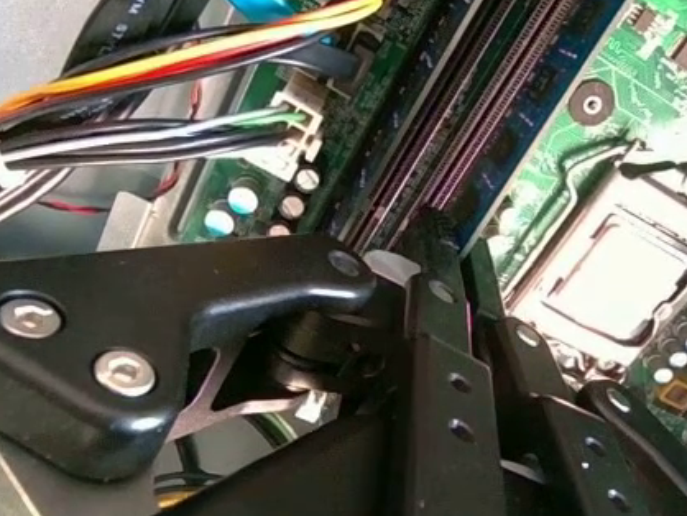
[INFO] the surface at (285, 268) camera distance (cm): 10.8
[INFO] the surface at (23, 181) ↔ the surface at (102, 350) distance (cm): 7.0
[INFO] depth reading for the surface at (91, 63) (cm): 12.0
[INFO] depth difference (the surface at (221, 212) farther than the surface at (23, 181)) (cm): 4.9
